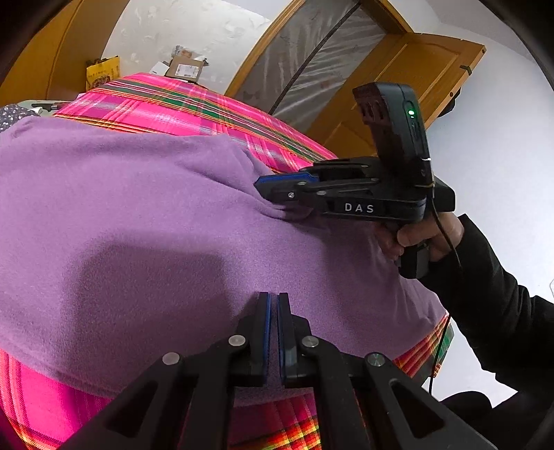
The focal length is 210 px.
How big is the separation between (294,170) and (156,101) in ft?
0.878

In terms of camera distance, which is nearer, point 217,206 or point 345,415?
point 345,415

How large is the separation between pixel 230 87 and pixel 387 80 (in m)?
1.055

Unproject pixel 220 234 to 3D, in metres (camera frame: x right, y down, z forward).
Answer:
(-0.037, -0.006, 0.141)

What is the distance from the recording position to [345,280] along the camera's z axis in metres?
0.180

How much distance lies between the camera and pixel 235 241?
0.145m

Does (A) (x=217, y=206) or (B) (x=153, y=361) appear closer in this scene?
(B) (x=153, y=361)

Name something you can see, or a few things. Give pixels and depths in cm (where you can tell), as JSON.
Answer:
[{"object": "purple fleece garment", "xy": [139, 208], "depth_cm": 11.5}, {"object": "wooden door", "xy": [416, 76]}]

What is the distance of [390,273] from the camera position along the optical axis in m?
0.229

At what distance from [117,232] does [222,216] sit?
0.076 meters

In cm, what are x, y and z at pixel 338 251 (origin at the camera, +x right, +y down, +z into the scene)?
(6.1, 0.8, 19.9)

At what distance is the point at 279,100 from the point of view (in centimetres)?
145.7

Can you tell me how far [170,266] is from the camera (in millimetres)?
107

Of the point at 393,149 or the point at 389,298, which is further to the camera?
the point at 389,298

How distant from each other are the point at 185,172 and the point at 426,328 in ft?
1.122

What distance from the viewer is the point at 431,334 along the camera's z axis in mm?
248

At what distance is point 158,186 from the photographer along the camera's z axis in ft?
0.437

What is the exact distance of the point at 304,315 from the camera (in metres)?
0.135
